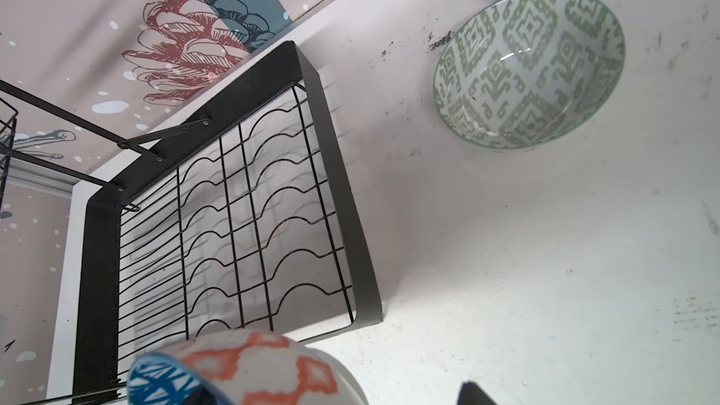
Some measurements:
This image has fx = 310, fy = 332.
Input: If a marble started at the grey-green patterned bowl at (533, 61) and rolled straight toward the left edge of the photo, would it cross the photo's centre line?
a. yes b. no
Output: a
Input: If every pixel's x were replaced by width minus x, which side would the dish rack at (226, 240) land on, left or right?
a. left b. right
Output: b
